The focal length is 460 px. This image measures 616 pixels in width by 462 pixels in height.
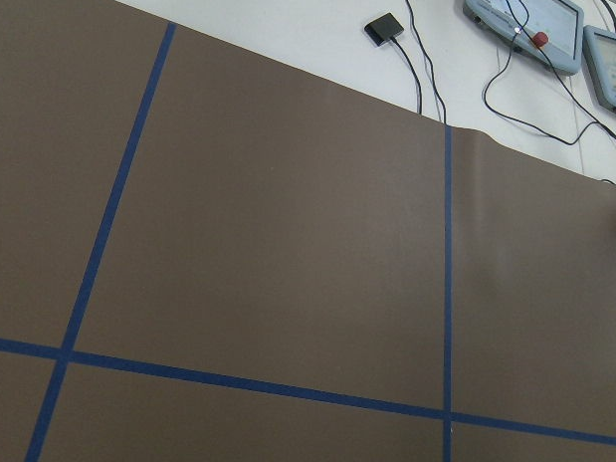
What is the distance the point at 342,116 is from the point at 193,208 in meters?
0.238

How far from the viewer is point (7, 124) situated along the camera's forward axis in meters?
0.453

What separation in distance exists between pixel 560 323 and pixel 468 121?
39.6 centimetres

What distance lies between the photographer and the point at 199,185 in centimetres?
50.6

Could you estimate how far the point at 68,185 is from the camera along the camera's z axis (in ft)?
1.496

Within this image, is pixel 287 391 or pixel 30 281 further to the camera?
pixel 287 391

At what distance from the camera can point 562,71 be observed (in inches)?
38.21

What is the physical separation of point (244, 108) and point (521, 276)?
43.0cm

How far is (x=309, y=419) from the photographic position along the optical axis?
0.469 metres

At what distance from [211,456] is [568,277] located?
538 millimetres

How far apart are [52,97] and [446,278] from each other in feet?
1.625

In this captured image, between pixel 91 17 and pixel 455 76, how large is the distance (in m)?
0.636

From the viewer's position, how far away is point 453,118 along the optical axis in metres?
0.838

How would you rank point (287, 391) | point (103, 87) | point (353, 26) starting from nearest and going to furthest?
point (287, 391) < point (103, 87) < point (353, 26)

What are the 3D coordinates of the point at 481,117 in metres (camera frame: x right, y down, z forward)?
(0.323, -0.211, 0.866)

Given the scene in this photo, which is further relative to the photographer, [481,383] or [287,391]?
[481,383]

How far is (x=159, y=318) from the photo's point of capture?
0.448 metres

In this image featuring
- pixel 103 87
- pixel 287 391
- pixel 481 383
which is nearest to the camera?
pixel 287 391

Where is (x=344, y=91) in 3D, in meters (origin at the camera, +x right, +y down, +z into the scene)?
(0.049, -0.188, 0.623)

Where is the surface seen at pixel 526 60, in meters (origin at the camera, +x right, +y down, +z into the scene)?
(0.459, -0.358, 0.972)

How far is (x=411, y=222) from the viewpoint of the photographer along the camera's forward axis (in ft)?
1.945

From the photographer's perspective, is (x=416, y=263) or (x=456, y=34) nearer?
(x=416, y=263)

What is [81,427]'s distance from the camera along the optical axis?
0.397 meters
